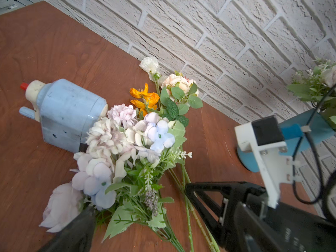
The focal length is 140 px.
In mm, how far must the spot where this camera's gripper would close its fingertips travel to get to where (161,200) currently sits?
97

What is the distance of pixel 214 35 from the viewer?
0.436m

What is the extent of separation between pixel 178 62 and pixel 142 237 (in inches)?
18.38

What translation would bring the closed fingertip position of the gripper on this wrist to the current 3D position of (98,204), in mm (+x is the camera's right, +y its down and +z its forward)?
(-70, 21, 50)

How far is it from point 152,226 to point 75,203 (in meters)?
0.103

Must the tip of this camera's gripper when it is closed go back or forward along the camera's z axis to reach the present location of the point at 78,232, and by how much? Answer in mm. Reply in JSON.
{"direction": "back", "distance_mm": 22}

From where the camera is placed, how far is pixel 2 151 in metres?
0.170

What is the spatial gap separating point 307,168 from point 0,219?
1.026 m

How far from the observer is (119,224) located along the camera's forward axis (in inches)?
6.89

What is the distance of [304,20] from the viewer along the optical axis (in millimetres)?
406

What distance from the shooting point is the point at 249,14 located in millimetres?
401

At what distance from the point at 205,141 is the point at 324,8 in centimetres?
44.6

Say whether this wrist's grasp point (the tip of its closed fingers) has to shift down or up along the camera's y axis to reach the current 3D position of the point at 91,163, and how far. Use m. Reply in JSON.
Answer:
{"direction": "up", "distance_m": 0.018}

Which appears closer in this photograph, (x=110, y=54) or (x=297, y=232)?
(x=297, y=232)

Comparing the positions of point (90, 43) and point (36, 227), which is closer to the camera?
point (36, 227)

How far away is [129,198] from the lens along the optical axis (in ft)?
0.608

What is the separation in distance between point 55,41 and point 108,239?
38.4cm

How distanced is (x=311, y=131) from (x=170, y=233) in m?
0.395

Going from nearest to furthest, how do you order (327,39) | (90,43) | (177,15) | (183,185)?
(183,185)
(90,43)
(177,15)
(327,39)

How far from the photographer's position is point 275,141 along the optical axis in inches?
6.20

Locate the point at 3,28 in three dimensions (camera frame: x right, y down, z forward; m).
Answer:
(-0.306, -0.169, 0.265)

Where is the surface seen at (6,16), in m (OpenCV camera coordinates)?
(-0.320, -0.203, 0.284)

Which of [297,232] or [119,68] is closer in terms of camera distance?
[297,232]

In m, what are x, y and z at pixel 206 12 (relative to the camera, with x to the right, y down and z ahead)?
(0.106, -0.290, 0.400)

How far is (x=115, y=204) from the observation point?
0.181m

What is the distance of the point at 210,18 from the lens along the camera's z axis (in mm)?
410

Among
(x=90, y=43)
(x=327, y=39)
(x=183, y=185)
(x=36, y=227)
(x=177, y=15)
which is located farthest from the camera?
(x=327, y=39)
